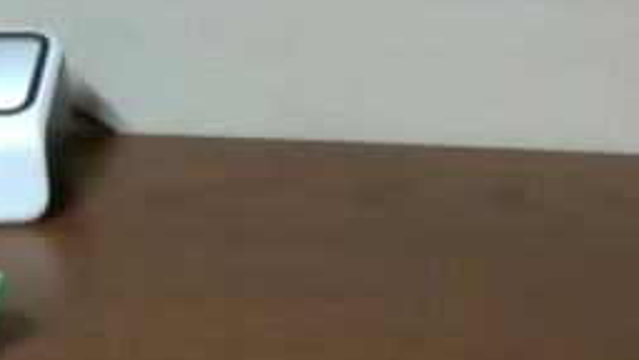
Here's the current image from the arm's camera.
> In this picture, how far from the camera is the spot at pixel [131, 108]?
around 62.4 centimeters
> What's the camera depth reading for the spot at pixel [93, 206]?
around 52.0 centimeters
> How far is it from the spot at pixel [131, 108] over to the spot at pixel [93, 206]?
around 12.5 centimeters
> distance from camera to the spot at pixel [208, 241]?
around 48.2 centimeters
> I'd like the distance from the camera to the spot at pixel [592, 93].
around 59.6 centimeters
